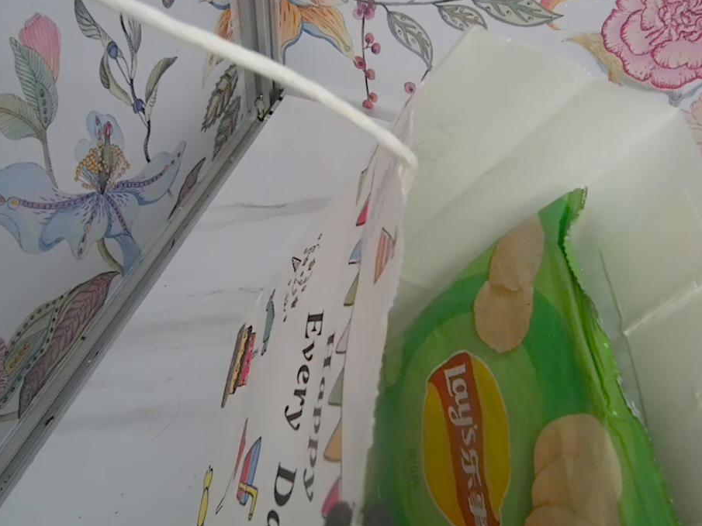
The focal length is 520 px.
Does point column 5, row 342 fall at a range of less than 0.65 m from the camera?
yes
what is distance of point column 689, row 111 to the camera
Estimated at 0.541 m.
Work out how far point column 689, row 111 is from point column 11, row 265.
roughly 0.645 m
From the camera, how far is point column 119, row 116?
Approximately 0.448 m.
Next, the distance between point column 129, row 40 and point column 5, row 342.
Straight line: 0.242 m.
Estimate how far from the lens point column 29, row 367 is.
Roughly 0.429 m.
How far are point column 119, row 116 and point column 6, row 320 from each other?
That's roughly 0.175 m.
